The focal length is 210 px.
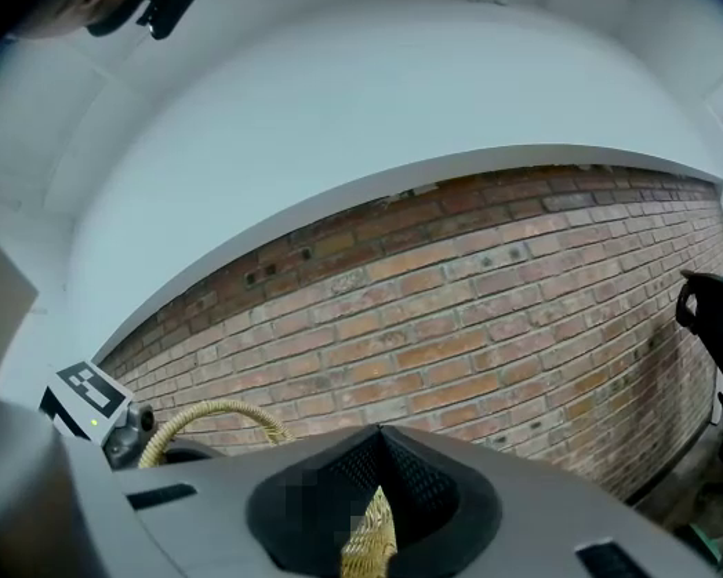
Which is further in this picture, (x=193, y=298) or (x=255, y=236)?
(x=193, y=298)

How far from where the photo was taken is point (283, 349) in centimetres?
55.4

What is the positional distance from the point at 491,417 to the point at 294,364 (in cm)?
54.2

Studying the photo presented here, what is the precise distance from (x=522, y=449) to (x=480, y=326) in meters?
0.37

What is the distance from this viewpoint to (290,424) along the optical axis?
0.51 m

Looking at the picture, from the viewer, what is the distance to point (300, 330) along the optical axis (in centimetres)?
55.3

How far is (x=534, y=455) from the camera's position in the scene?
345mm

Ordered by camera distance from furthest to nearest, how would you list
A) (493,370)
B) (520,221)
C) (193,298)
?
(193,298) → (520,221) → (493,370)

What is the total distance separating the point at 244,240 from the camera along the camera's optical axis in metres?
0.52

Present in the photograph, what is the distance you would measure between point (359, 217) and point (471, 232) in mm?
300

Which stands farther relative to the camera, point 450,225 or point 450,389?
point 450,225

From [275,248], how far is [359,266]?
26.6cm

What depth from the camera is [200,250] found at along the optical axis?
1.653 ft

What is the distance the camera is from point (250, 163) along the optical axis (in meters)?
0.52

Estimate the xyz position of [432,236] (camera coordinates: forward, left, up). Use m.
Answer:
(0.520, -0.180, 0.138)

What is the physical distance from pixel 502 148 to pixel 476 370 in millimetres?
539

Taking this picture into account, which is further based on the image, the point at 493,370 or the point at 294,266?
the point at 294,266

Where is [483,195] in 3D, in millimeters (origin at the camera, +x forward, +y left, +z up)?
(511, -328, 270)

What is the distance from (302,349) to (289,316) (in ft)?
0.33

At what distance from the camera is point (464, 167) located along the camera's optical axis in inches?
17.90

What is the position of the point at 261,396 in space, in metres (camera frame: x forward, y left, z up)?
(0.546, 0.304, -0.308)

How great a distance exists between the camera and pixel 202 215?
20.69 inches

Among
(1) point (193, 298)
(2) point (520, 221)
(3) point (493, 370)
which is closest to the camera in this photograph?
(3) point (493, 370)
